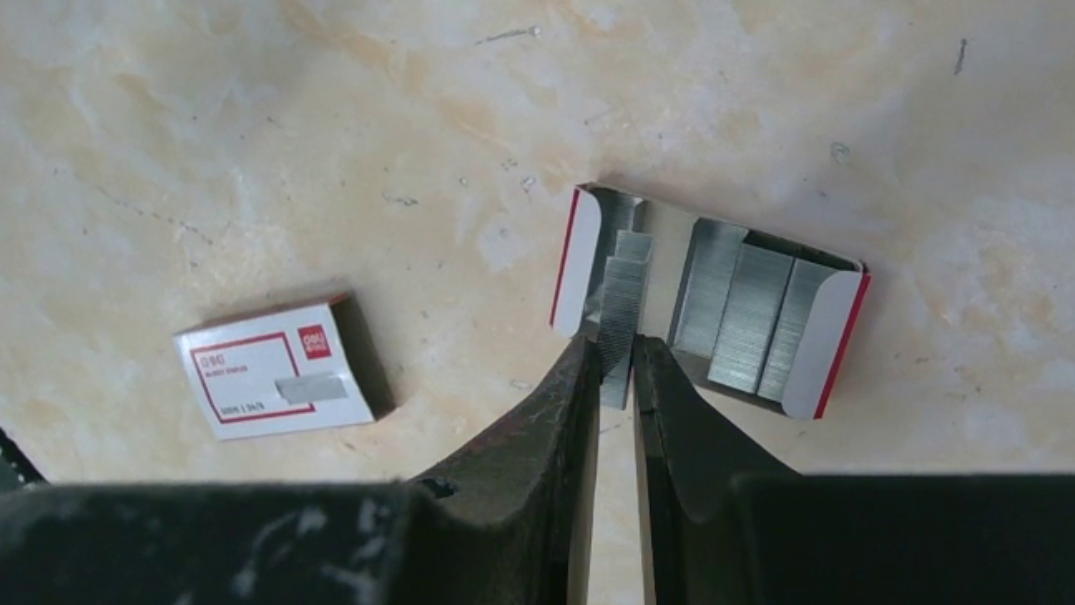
please estimate depth for the open staple box at <838, 348> -> The camera is 16.7 centimetres from the open staple box at <838, 348>.
Can you estimate how wide the closed box at <283, 368> actually is? -> It's about 4.0 centimetres across.
Say the depth of the table at <964, 49>. -> Approximately 14.7 centimetres.
How far is the open staple box at <838, 348> located from the table at <964, 49>? -> Straight line: 7.0 centimetres.
